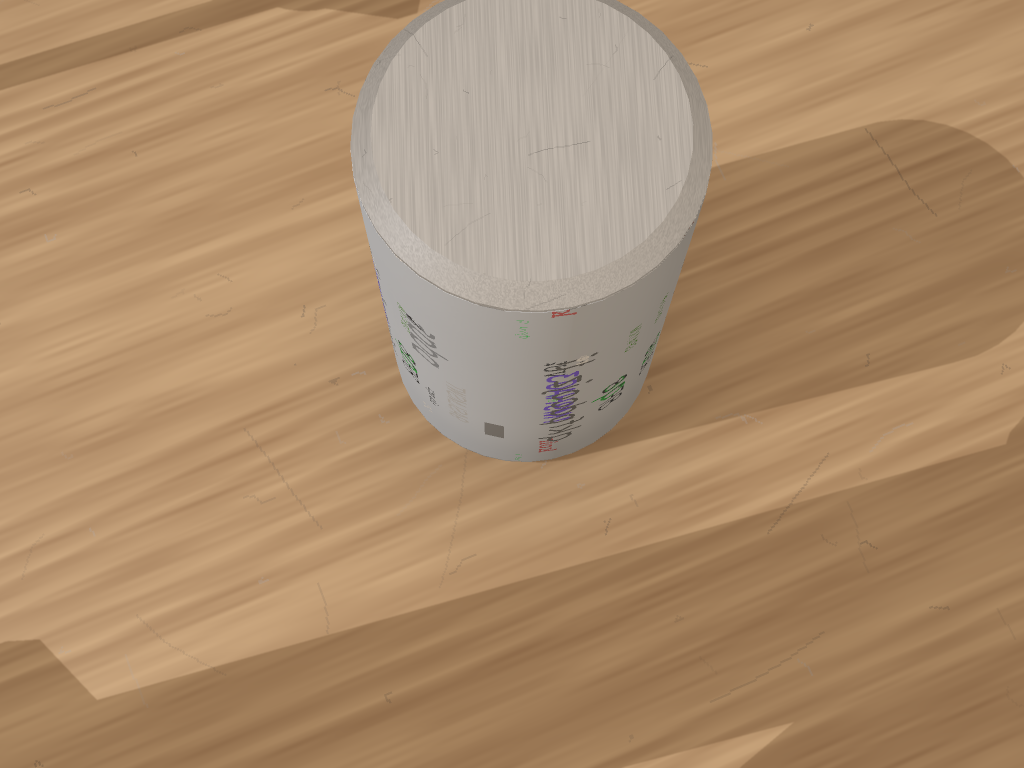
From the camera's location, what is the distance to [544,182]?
25.9 cm

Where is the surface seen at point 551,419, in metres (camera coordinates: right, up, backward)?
(0.009, -0.008, -0.328)

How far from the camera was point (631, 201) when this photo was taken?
0.847ft

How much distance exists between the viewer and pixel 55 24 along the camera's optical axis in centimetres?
40.4

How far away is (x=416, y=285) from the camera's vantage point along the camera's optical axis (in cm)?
26.5

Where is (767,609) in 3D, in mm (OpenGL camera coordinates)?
(63, -56, -360)

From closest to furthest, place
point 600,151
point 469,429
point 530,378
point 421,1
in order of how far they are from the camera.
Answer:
point 600,151 → point 530,378 → point 469,429 → point 421,1

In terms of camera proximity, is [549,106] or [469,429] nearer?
[549,106]

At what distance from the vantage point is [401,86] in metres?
0.264

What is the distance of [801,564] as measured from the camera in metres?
0.363

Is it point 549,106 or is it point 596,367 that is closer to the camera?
point 549,106

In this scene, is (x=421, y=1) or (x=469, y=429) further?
(x=421, y=1)

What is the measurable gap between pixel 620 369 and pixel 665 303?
0.021 m

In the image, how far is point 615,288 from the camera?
257 mm

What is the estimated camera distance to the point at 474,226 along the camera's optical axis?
0.842 ft

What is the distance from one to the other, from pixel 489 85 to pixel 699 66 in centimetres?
15.2

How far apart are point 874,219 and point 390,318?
0.146 m

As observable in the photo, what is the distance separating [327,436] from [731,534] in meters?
0.105

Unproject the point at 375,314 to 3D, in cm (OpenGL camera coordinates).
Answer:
(-3.6, 1.8, -38.1)

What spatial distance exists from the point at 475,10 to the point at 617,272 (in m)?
0.057

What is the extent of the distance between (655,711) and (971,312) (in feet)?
0.437

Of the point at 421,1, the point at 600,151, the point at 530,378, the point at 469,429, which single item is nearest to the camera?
the point at 600,151

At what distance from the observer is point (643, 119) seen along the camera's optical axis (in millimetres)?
263
